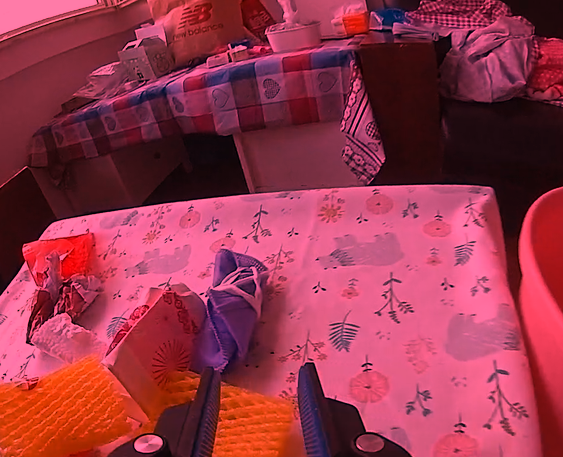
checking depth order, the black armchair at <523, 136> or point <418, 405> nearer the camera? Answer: Point <418, 405>
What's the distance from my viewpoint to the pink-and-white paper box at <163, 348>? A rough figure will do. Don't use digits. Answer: Two hundred millimetres
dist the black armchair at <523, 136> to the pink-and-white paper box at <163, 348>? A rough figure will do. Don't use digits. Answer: Nine hundred twenty-two millimetres
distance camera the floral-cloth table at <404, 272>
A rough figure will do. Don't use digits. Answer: Two hundred forty-eight millimetres
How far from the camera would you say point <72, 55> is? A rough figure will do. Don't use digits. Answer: One thousand three hundred seventy-four millimetres
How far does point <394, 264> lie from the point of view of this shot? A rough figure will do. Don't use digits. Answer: Two hundred fifty-six millimetres
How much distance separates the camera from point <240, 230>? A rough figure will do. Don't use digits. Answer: Three hundred twenty-seven millimetres
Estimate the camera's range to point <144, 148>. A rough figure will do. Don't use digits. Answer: One thousand four hundred thirteen millimetres
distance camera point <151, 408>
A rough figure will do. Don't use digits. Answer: One hundred seventy-seven millimetres
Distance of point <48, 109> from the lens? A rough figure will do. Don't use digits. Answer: One thousand three hundred three millimetres
